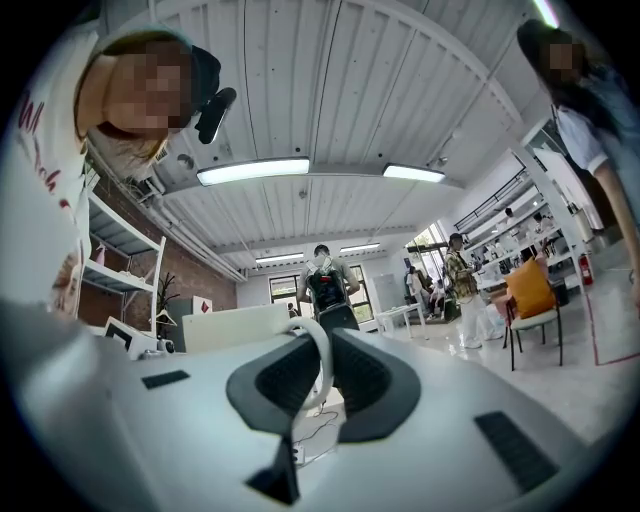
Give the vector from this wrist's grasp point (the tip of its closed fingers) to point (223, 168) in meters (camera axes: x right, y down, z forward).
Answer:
(-1.027, -0.940, 1.140)

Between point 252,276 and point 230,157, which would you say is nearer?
point 230,157

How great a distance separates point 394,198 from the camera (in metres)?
2.951

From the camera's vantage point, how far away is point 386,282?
513.9cm

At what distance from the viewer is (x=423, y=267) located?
16.424ft

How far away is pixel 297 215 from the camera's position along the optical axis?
9.577ft

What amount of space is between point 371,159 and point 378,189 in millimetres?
754

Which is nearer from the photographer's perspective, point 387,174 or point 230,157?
point 230,157

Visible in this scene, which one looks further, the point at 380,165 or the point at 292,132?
the point at 380,165

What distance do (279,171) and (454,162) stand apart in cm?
311.4

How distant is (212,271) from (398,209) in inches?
193.04

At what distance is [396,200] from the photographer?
3.021 meters

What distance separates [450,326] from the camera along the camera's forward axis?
263.5 cm

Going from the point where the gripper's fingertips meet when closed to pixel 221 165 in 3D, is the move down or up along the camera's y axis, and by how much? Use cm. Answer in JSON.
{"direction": "up", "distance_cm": 98.6}

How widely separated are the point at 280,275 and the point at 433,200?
4930mm

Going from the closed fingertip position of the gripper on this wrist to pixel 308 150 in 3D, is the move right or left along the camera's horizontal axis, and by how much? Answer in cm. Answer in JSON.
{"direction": "left", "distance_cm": 20.4}

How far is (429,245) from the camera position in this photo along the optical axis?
512.8cm

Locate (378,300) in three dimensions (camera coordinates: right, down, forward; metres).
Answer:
(1.818, 1.536, 4.871)

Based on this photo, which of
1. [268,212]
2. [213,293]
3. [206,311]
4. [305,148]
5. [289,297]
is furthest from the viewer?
[289,297]

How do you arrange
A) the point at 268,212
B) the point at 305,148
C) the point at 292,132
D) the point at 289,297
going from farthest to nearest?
the point at 289,297 > the point at 268,212 > the point at 305,148 > the point at 292,132

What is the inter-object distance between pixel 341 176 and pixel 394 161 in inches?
37.73

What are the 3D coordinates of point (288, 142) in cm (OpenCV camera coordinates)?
(-43.8, -135.9, 154.5)

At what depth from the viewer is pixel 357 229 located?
3916mm

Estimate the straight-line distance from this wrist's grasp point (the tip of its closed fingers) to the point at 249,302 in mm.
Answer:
5129

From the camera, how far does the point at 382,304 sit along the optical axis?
483.4 centimetres

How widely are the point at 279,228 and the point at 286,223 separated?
0.230 meters

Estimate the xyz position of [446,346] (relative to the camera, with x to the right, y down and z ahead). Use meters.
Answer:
(2.002, 1.504, 1.864)
